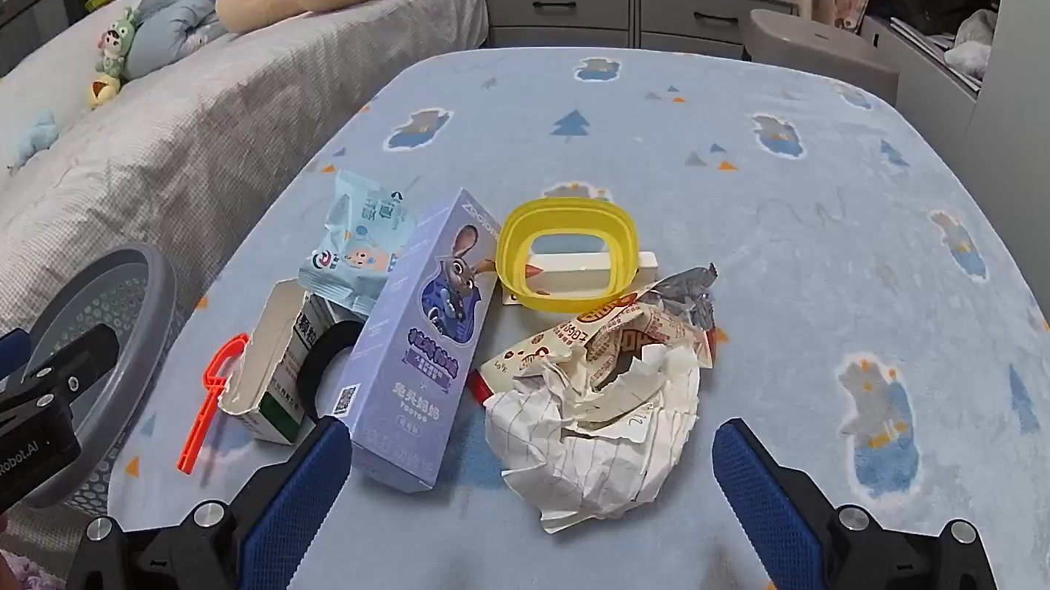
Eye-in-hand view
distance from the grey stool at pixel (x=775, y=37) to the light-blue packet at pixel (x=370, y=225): 0.71m.
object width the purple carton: 0.05m.
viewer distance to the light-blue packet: 0.24m.
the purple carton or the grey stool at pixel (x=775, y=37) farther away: The grey stool.
